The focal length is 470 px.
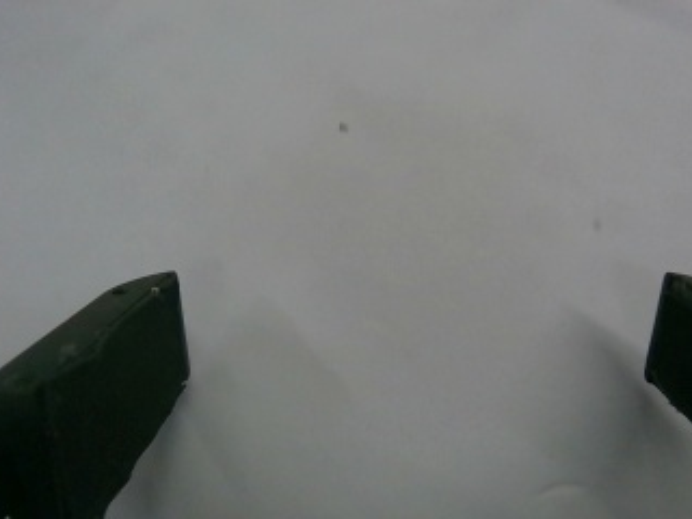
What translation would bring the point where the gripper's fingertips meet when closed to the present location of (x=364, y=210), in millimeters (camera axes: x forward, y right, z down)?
(6, -11, -19)

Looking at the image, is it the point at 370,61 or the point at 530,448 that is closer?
the point at 530,448

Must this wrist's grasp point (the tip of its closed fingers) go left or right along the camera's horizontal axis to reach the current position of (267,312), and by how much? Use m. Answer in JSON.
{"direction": "left", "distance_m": 0.033}

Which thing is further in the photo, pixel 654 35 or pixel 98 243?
pixel 654 35

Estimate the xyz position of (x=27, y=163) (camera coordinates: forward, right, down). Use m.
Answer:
(0.129, -0.084, -0.026)

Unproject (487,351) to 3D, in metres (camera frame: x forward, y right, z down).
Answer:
(0.100, 0.031, 0.020)

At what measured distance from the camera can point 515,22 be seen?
0.490ft

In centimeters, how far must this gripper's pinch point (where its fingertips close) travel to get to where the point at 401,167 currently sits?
3.3

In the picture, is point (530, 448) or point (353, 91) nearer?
point (530, 448)

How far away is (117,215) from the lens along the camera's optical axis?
0.12 m

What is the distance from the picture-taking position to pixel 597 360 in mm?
98

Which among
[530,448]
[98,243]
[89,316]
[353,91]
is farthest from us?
[353,91]

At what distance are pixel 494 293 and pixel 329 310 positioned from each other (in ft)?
0.12

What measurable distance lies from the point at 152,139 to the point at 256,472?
91 millimetres

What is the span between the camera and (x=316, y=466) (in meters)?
0.09

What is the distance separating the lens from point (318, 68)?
0.467 feet

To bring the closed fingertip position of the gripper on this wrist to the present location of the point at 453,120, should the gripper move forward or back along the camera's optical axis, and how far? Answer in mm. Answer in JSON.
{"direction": "forward", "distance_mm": 19}

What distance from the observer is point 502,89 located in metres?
0.14

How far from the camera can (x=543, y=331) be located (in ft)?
0.33

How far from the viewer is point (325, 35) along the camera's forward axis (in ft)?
0.49

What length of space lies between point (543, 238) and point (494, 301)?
0.072ft

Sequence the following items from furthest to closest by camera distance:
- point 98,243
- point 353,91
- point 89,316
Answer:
point 353,91 → point 98,243 → point 89,316

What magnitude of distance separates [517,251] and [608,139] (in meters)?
0.05

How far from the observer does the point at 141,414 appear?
0.240ft

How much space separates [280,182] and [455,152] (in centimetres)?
4.7

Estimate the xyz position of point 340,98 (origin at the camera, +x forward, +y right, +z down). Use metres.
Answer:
(0.136, -0.001, -0.047)

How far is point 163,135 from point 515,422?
115 millimetres
